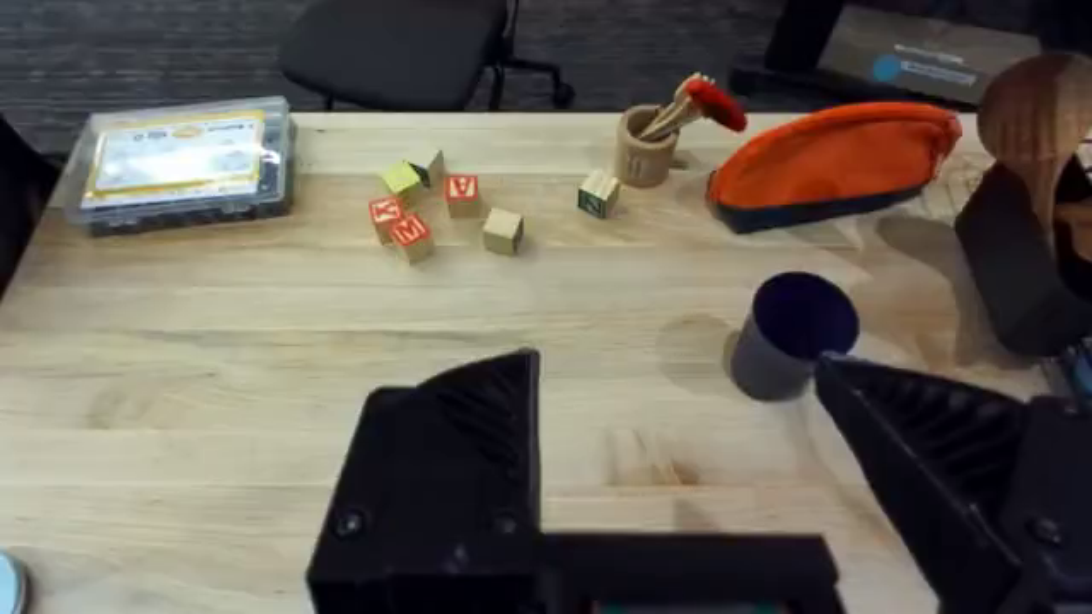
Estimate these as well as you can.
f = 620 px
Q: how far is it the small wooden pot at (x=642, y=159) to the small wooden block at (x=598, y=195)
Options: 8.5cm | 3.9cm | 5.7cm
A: 5.7cm
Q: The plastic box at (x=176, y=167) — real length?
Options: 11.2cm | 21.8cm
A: 21.8cm
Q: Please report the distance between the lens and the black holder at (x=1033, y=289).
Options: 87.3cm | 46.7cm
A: 46.7cm
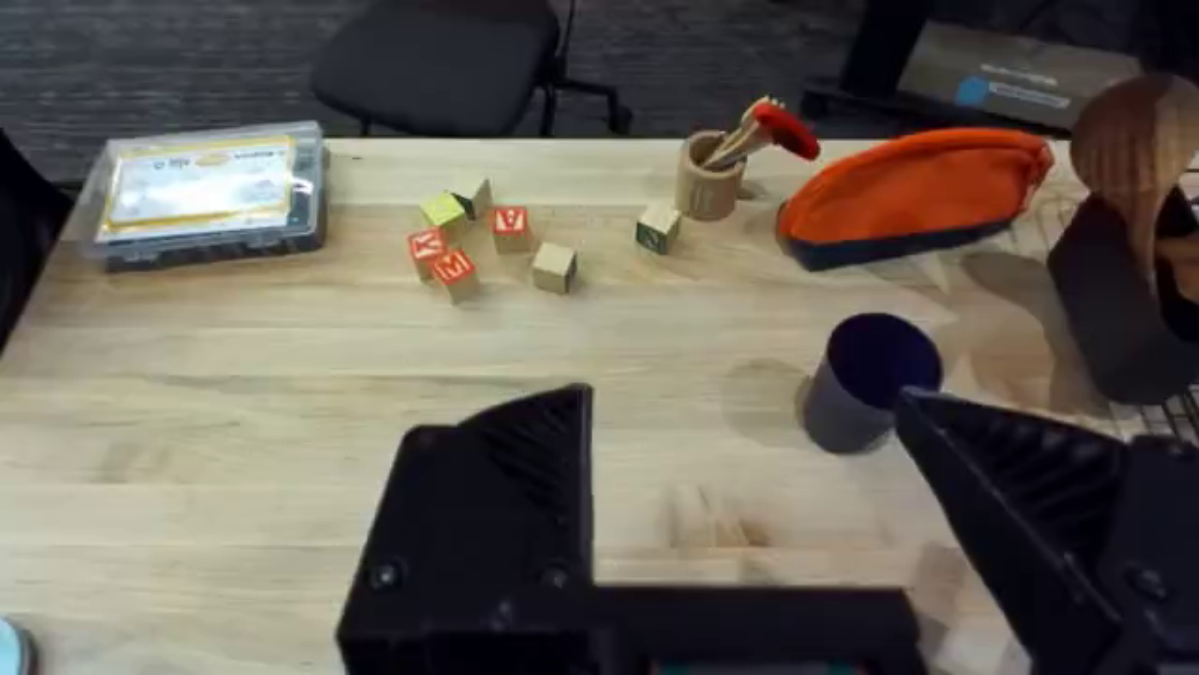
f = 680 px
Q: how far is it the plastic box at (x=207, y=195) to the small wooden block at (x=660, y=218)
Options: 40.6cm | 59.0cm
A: 40.6cm
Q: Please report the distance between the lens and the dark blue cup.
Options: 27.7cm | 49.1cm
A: 49.1cm
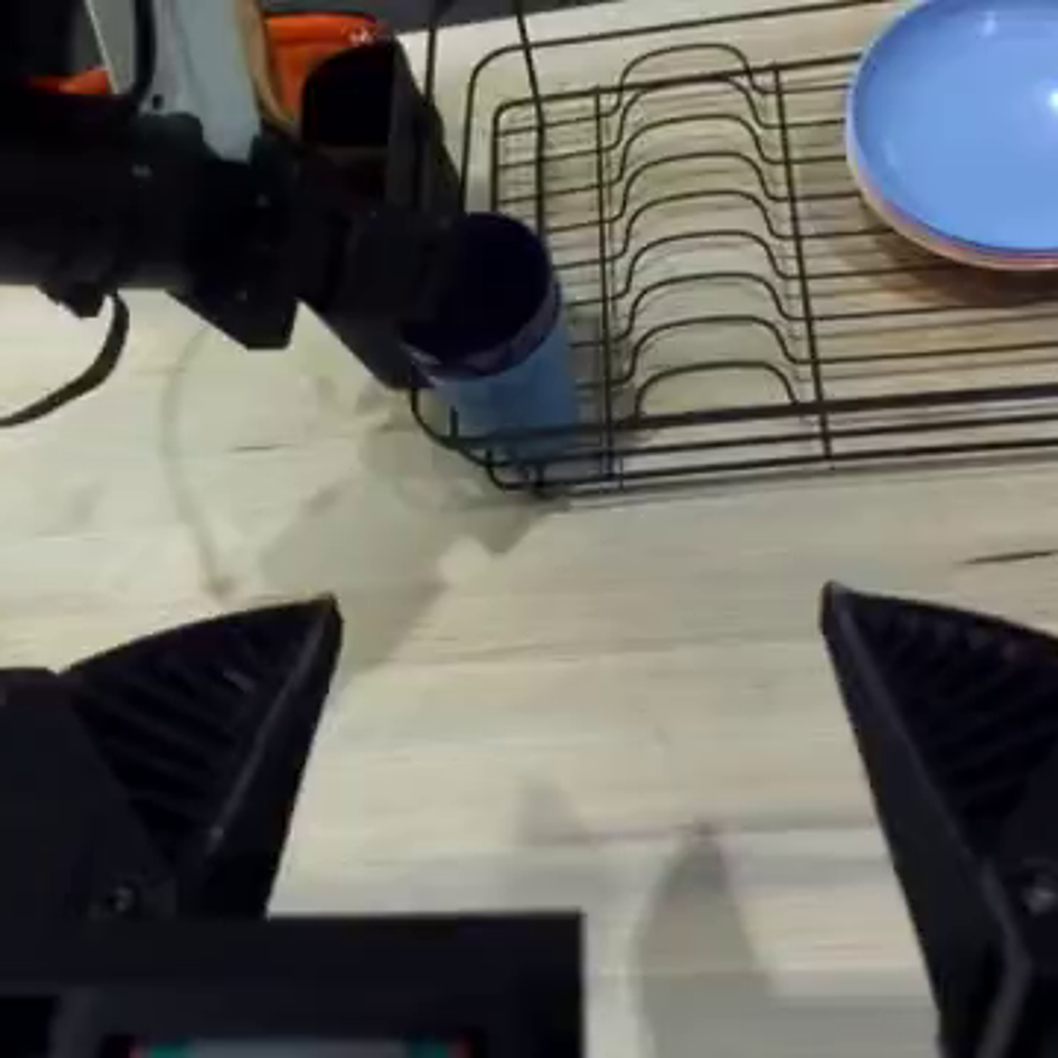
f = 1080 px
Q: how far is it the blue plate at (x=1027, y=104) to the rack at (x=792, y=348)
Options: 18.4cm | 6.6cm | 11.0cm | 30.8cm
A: 18.4cm
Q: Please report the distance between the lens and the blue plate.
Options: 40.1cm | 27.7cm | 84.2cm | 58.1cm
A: 58.1cm
